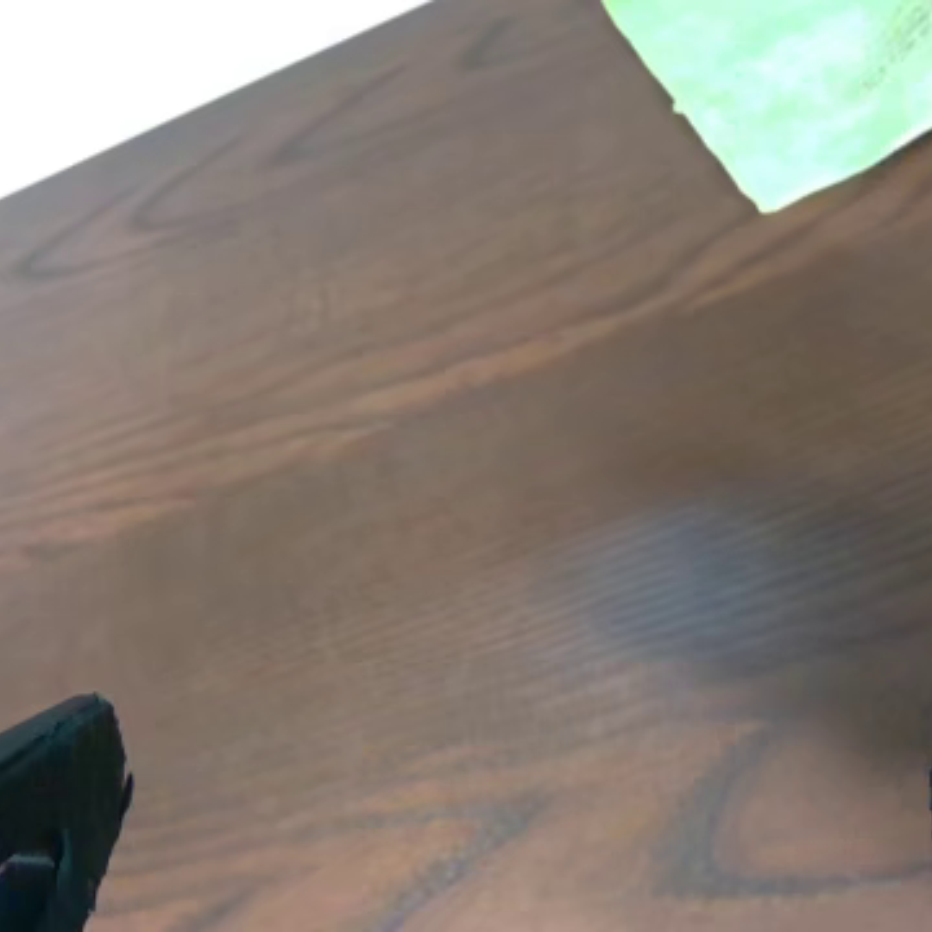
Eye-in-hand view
Q1. which way in the cam pic up or down so the jaws face the lime-green cloth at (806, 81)
A1. up

Q2. Let me know the depth of the lime-green cloth. Use cm. Number only.
A2. 41.2

Q3. how much do we shift the wrist sideways to center the fingers on the lime-green cloth
Use cm.
A3. right 13.8

